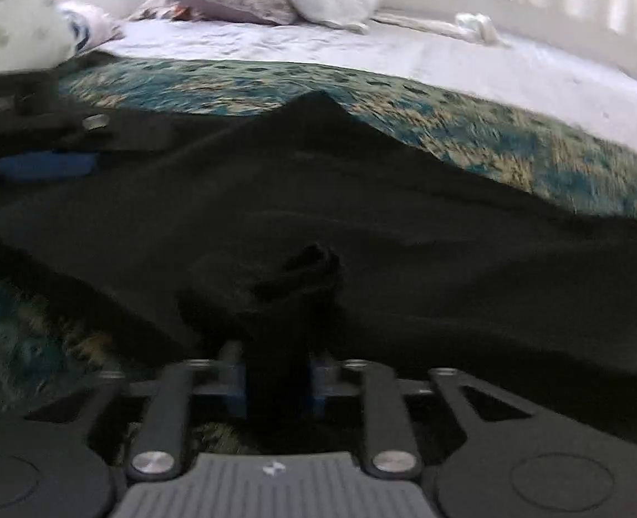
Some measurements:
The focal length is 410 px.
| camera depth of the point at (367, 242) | 9 inches |
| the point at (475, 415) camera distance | 3 inches |
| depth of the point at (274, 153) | 12 inches |
